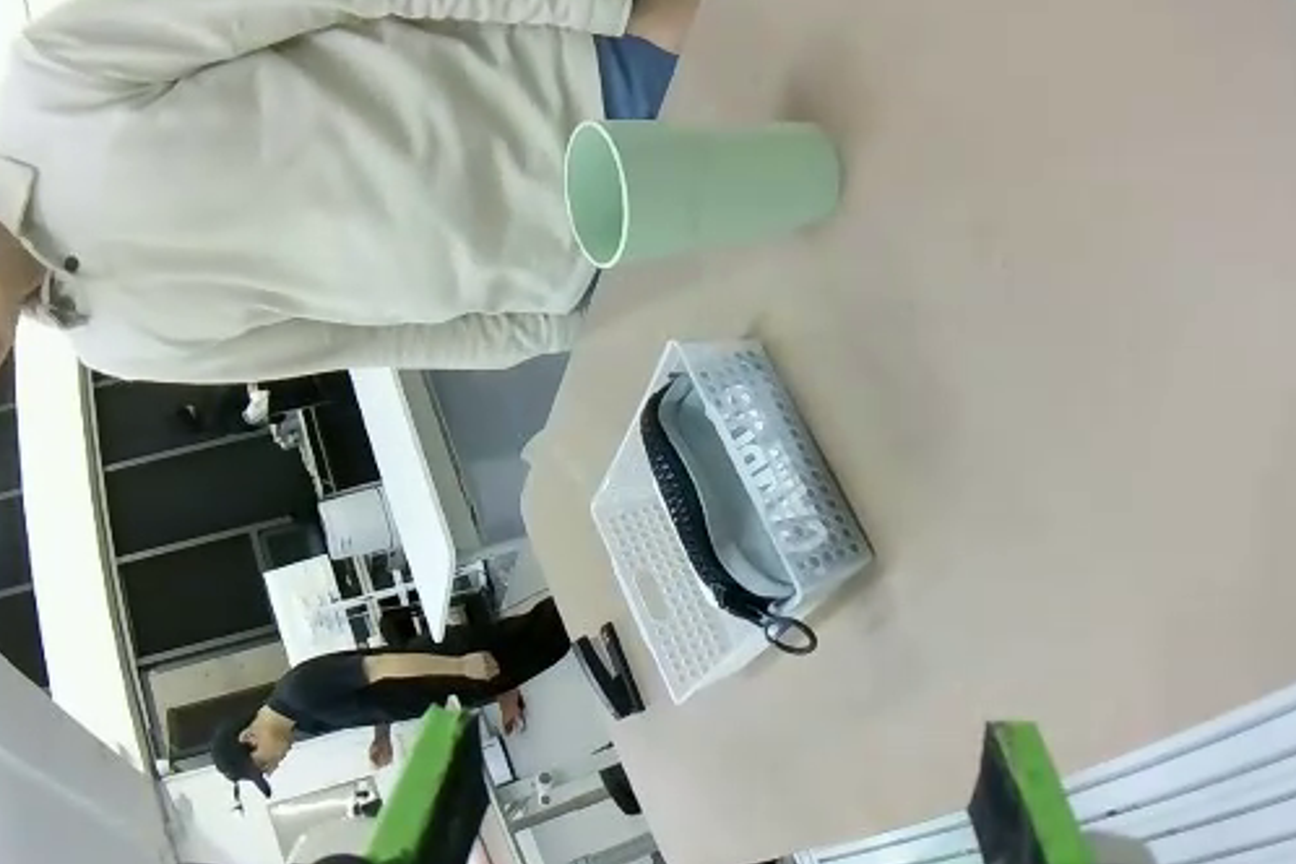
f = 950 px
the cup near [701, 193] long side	16 cm
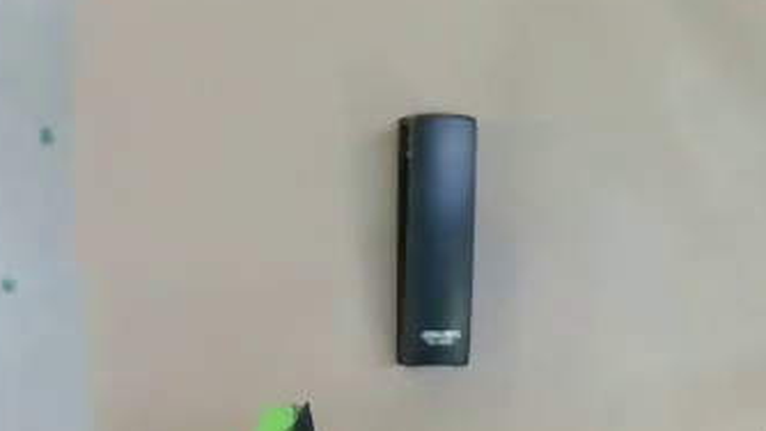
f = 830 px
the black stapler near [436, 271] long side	11 cm
